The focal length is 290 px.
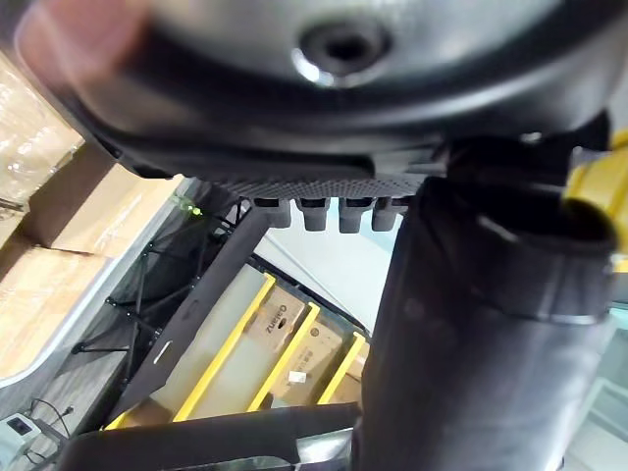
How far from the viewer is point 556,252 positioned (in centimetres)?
4.3

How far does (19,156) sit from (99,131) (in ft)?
1.318

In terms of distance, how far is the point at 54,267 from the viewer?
428 mm

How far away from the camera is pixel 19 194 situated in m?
0.312

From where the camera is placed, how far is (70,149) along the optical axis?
369 millimetres

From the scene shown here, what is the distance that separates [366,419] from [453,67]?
0.075 meters

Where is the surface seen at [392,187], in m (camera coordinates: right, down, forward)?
(0.018, -0.017, 0.080)

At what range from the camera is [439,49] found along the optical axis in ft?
0.137

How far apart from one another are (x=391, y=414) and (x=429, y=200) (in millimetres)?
46

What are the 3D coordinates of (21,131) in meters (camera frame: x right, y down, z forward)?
(-0.328, -0.129, 0.306)

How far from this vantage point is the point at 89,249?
1.519 ft

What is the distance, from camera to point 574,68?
4.2cm

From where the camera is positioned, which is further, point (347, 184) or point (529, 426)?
point (347, 184)

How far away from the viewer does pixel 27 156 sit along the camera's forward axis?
0.324m

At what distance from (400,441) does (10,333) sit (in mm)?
612

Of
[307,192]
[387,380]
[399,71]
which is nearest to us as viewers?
[399,71]

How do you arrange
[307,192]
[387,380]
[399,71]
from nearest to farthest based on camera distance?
[399,71]
[387,380]
[307,192]

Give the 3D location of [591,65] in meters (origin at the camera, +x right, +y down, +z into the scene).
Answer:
(0.038, -0.027, 0.041)

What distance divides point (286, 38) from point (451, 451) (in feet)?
0.245

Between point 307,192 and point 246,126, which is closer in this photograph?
point 246,126

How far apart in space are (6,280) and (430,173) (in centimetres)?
52.7

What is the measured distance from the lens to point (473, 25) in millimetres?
39
